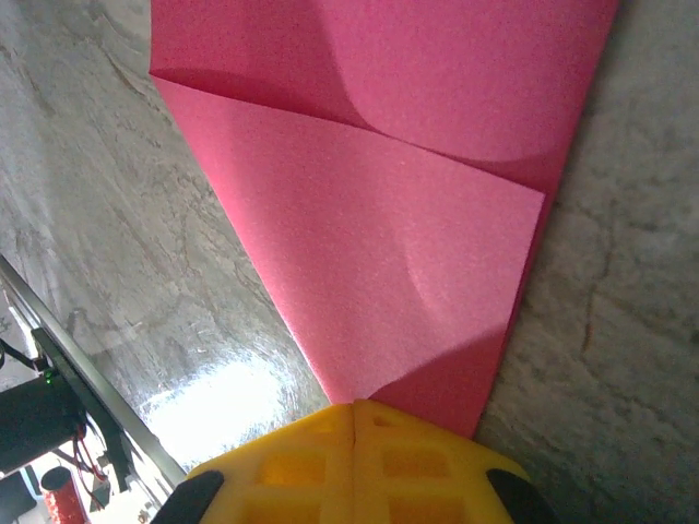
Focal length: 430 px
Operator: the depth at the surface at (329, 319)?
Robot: approx. 89 mm
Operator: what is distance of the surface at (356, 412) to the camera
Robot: approx. 84 mm
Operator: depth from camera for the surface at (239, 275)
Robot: approx. 113 mm
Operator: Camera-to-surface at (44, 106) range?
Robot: approx. 193 mm
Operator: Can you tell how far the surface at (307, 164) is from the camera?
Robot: approx. 79 mm
